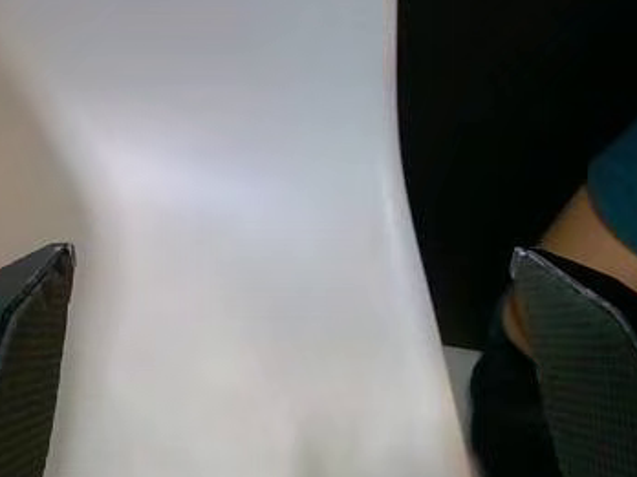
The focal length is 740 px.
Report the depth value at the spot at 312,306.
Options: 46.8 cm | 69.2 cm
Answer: 46.8 cm
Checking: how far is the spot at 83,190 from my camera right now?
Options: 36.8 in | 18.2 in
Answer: 18.2 in
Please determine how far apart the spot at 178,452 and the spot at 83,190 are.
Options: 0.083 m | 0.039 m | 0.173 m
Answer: 0.173 m
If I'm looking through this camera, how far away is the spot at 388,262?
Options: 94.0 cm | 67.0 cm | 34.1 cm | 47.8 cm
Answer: 47.8 cm
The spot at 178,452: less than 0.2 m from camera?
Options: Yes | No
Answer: No
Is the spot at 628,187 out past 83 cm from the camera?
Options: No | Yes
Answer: No
